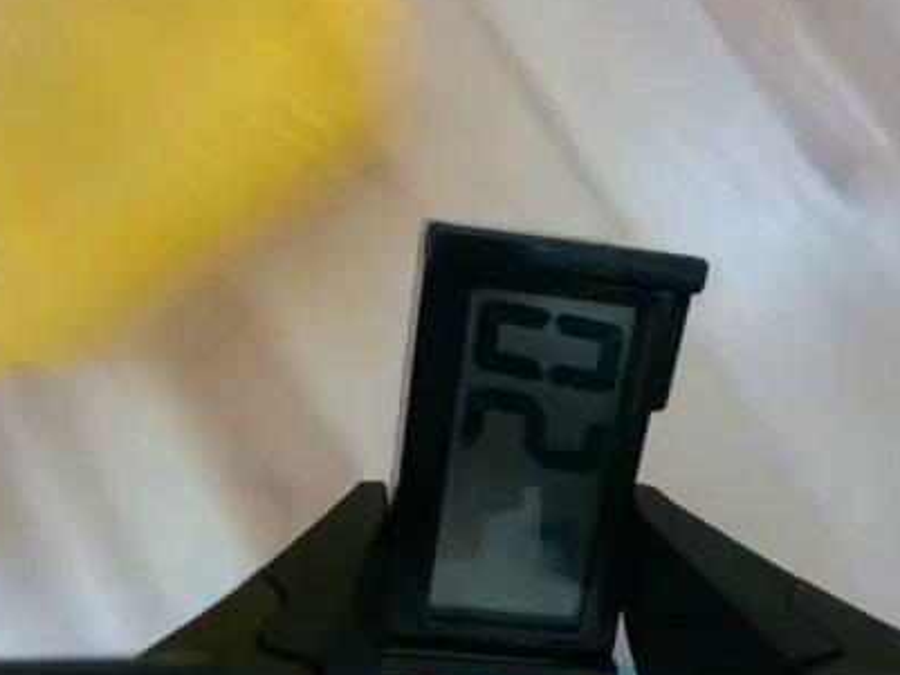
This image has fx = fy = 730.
Is the yellow basket at [14, 142] closer to the image's left edge than to its right edge? Return JSON.
Answer:
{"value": "yes"}
Drag the yellow basket at [14, 142] horizontally toward the nearest side edge of the frame. Which of its sides is at the front, right or left? Return JSON.
Answer:
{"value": "left"}
